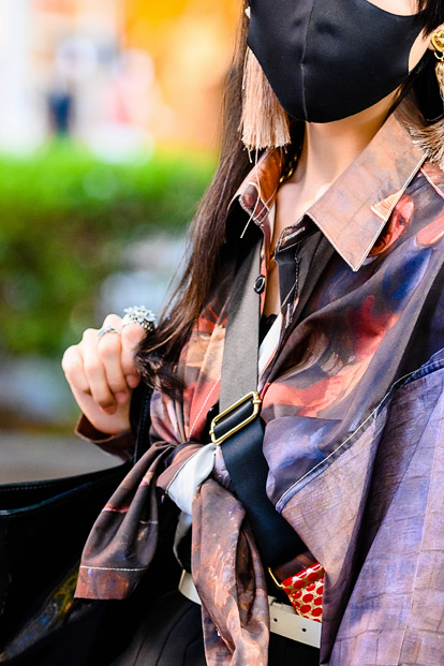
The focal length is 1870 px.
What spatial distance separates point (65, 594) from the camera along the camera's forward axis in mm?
2062

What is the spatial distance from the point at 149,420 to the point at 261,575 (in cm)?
31

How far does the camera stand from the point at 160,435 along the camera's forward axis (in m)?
2.05

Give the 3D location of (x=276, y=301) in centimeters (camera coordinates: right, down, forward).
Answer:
(6, -3, 198)

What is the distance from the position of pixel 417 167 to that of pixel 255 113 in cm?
24

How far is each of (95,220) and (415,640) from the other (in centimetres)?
729

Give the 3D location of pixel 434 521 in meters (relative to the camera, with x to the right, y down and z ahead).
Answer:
(0.19, 0.17, 1.69)

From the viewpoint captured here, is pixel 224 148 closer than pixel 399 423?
No

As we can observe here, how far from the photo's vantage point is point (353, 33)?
1.87 meters

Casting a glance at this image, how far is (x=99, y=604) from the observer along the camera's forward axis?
2043 millimetres

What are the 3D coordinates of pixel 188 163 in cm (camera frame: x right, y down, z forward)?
(-16, -83, 919)

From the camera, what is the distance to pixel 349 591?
69.1 inches

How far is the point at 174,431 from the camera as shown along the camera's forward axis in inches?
79.7

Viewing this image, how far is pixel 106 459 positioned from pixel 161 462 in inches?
242

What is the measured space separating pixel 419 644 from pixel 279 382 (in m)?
0.31

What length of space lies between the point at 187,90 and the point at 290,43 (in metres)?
24.0

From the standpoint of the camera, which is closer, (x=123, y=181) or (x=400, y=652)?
(x=400, y=652)

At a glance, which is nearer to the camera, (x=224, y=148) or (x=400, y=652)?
(x=400, y=652)

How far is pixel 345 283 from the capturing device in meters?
1.84

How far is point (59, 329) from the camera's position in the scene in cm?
894

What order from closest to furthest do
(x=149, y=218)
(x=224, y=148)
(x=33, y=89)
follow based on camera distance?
(x=224, y=148), (x=149, y=218), (x=33, y=89)

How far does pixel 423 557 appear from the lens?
1689mm

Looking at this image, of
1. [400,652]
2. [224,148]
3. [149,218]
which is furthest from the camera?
[149,218]
